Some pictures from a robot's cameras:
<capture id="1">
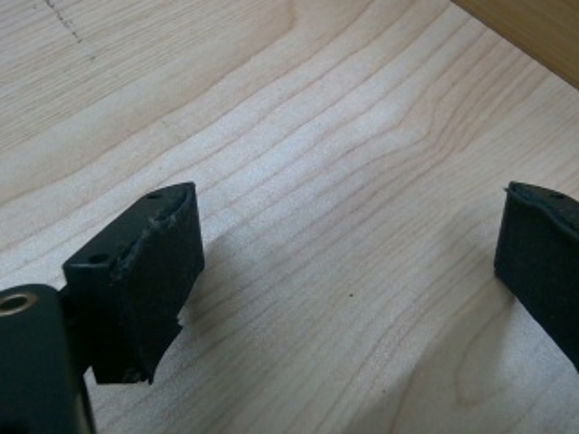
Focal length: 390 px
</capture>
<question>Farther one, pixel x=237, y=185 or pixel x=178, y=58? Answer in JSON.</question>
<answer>{"value": "pixel x=178, y=58"}</answer>
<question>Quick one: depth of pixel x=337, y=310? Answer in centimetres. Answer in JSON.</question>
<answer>{"value_cm": 9.6}</answer>
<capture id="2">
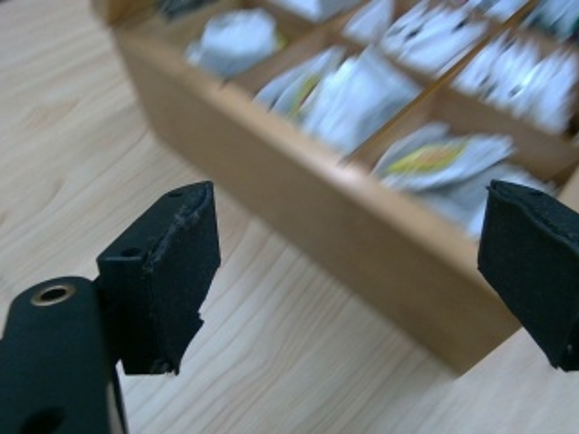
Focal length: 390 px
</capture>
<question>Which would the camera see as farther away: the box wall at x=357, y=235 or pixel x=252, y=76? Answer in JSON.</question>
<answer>{"value": "pixel x=252, y=76"}</answer>
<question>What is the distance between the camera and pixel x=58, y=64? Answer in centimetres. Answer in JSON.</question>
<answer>{"value_cm": 32.1}</answer>
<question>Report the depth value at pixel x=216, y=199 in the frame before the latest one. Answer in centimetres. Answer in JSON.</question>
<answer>{"value_cm": 11.1}</answer>
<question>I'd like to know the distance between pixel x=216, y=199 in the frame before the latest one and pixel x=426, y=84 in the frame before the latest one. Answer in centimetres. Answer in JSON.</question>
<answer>{"value_cm": 7.6}</answer>
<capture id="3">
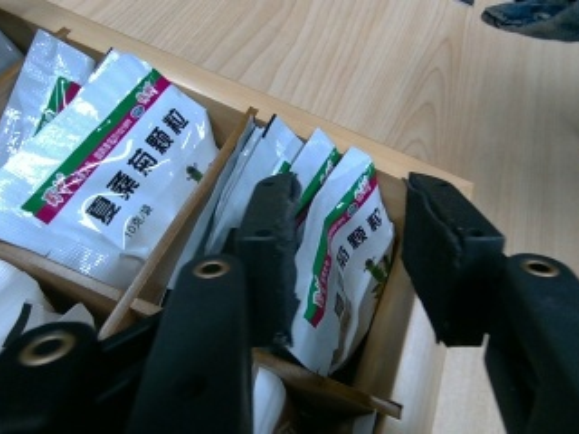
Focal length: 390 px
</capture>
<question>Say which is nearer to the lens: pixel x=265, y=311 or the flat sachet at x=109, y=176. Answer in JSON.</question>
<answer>{"value": "pixel x=265, y=311"}</answer>
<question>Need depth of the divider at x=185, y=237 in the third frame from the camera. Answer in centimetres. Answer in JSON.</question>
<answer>{"value_cm": 11.1}</answer>
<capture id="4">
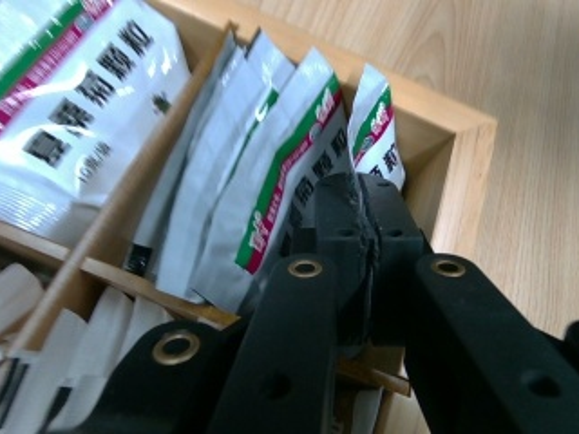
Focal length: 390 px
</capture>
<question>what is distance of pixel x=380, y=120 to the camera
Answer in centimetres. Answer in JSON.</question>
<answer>{"value_cm": 10.2}</answer>
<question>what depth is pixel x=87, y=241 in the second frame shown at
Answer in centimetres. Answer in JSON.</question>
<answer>{"value_cm": 22.2}</answer>
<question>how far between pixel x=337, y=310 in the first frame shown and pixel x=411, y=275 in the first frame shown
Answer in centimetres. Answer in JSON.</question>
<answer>{"value_cm": 2.1}</answer>
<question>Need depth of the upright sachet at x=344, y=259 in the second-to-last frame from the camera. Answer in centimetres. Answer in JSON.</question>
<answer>{"value_cm": 12.3}</answer>
